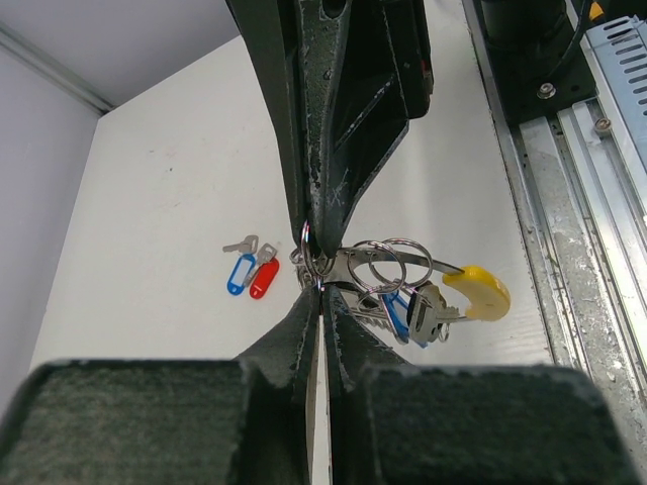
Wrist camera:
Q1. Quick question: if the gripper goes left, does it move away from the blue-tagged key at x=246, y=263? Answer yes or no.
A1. No

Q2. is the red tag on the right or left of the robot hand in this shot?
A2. left

